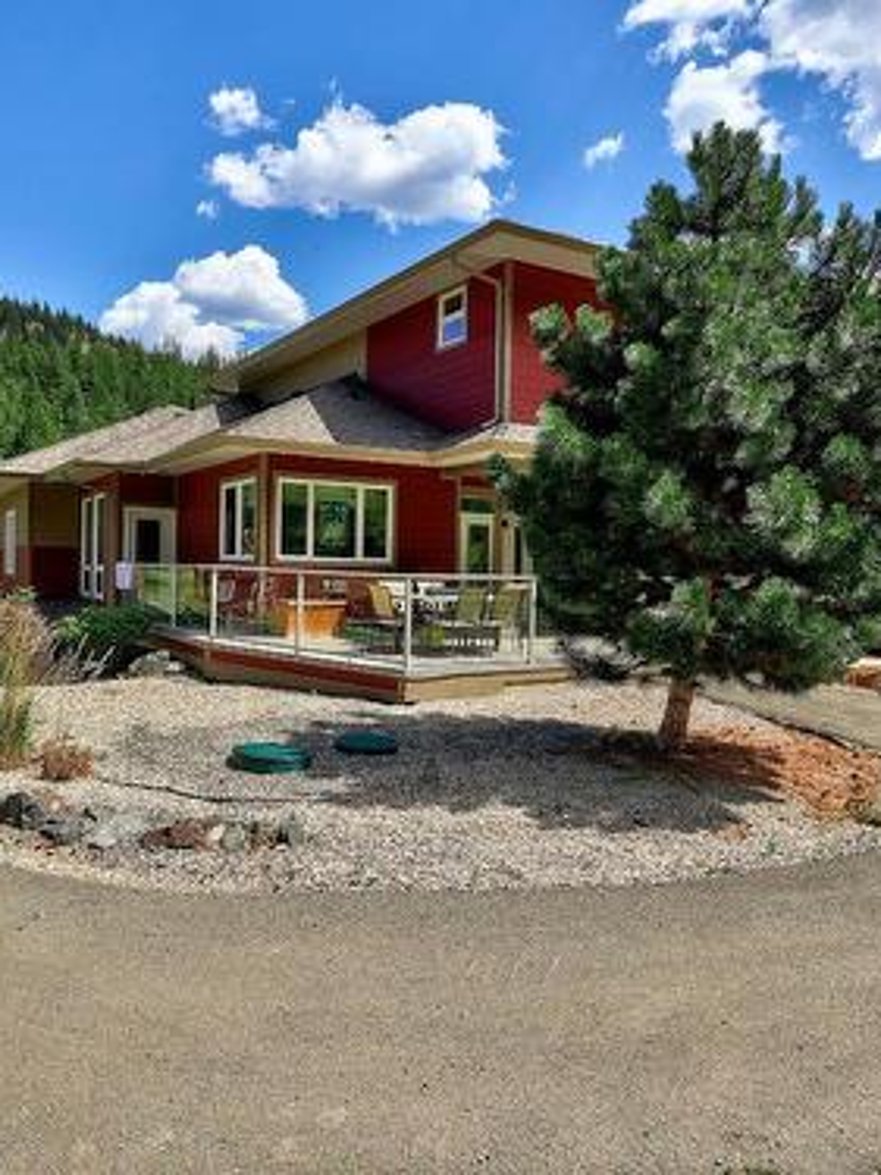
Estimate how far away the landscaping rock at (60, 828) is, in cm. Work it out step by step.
Endpoints: (37, 828), (89, 828)
Physical size: about 35.4 cm
Apparent size = 89 - 37 = 52 px
Focal length: about 910 px
Depth = focal length * physical size / apparent size = 910 * 35.4 / 52 = 619.5 cm
